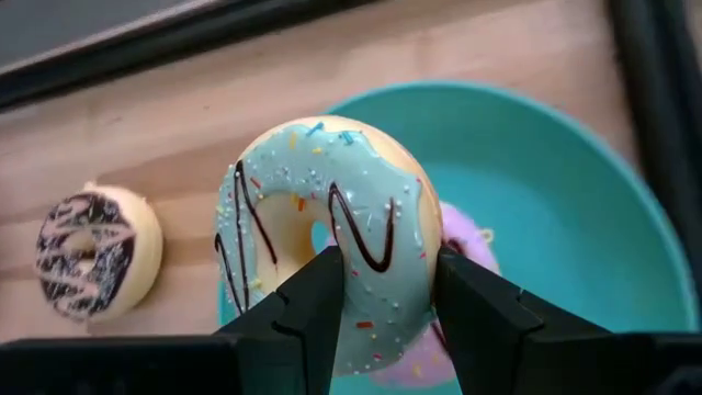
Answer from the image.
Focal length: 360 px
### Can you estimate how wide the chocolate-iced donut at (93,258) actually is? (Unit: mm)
80 mm.

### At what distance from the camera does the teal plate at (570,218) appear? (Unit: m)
0.156 m.

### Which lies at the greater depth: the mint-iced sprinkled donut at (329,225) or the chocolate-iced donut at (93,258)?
The chocolate-iced donut.

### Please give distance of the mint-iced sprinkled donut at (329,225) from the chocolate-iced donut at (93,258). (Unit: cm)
18.8 cm.

